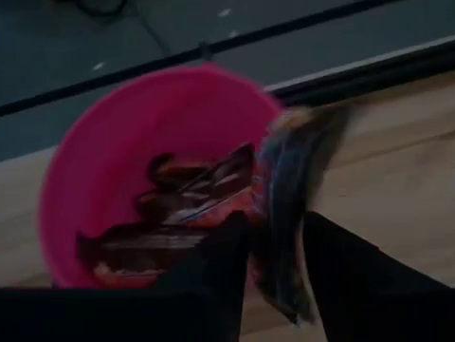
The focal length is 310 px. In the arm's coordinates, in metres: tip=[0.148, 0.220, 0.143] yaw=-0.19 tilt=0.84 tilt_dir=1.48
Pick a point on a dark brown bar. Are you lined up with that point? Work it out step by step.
Dark brown bar: at (287, 190)
Where the gripper would land, going straight down: (278, 227)
Gap right in the image ~ 0.004 m
Gap up in the image ~ 0.009 m
Image right, in the arm's axes = (cos(yaw), sin(yaw)) = (cos(-0.19), sin(-0.19)) = (0.982, -0.189)
Image up, in the arm's axes = (-sin(yaw), cos(yaw)) = (0.189, 0.982)
Move = gap right * image right + gap up * image up = 0.004 * (0.982, -0.189) + 0.009 * (0.189, 0.982) = (0.006, 0.008) m
New position = tip + move = (0.148, 0.220) + (0.006, 0.008) = (0.154, 0.228) m
Length of the move = sqrt(0.006**2 + 0.008**2) = 0.010 m
Lined up (within 0.02 m)? 0.010 < 0.02, so yes
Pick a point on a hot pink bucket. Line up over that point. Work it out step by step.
Hot pink bucket: at (124, 162)
Where the gripper would land, going straight down: (278, 227)
Gap right in the image ~ -0.109 m
Gap up in the image ~ 0.076 m
Image right, in the arm's axes = (cos(yaw), sin(yaw)) = (cos(-0.19), sin(-0.19)) = (0.982, -0.189)
Image up, in the arm's axes = (-sin(yaw), cos(yaw)) = (0.189, 0.982)
Move = gap right * image right + gap up * image up = -0.109 * (0.982, -0.189) + 0.076 * (0.189, 0.982) = (-0.093, 0.095) m
New position = tip + move = (0.148, 0.220) + (-0.093, 0.095) = (0.055, 0.315) m
Length of the move = sqrt((-0.093)**2 + 0.095**2) = 0.133 m
Lined up before the move (within 0.02 m)? 0.133 >= 0.02, so no
